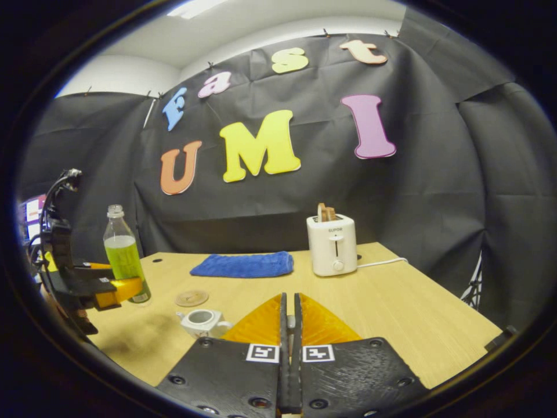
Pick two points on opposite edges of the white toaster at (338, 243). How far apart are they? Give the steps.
Physical size ≈ 12.5 cm
Edge pixels: (309, 247), (356, 242)
Size in the image = sqrt((356 - 309)^2 + (247 - 242)^2) = 47 px
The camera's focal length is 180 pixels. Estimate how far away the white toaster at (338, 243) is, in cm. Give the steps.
Depth = focal length * physical size / size in the image = 180 * 12.5 / 47 = 47.9 cm
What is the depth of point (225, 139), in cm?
77.0
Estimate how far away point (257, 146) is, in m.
0.73
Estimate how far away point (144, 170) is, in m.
0.87
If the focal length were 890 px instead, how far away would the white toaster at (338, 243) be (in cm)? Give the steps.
Depth = focal length * physical size / size in the image = 890 * 12.5 / 47 = 236.7 cm
